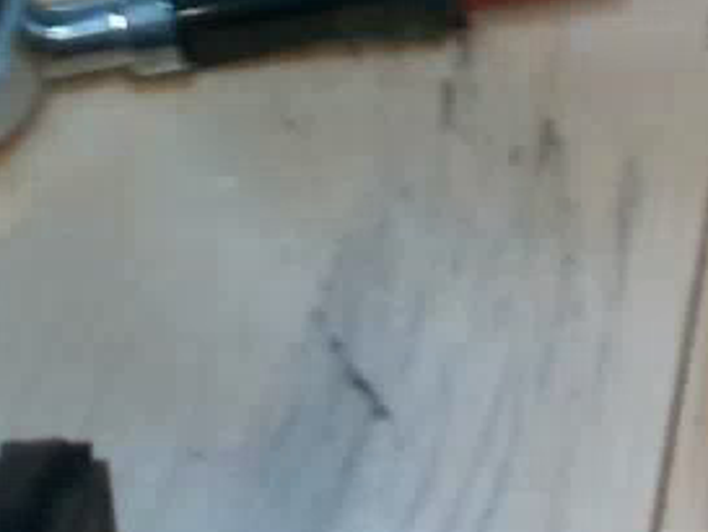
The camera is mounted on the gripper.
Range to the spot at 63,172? around 38.4cm
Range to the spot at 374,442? around 35.4cm
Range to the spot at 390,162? around 38.5cm
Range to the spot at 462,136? around 38.8cm
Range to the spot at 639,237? around 37.6cm
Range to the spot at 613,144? around 38.7cm
